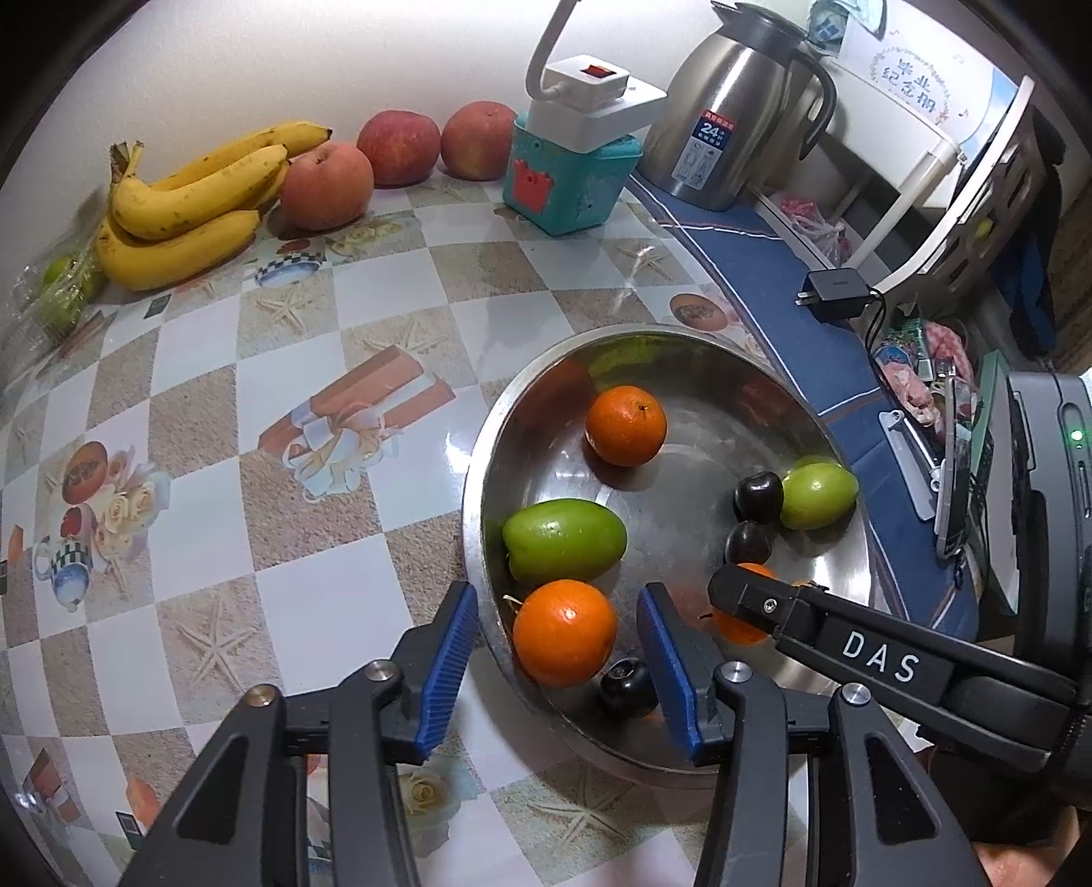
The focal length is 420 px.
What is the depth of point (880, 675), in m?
0.062
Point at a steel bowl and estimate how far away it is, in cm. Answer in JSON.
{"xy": [737, 423], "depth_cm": 24.5}
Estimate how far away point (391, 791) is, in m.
0.049
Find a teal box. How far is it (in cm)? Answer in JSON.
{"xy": [563, 189], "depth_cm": 24.3}
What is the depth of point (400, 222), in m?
0.254
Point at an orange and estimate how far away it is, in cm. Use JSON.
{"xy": [566, 626], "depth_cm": 12.7}
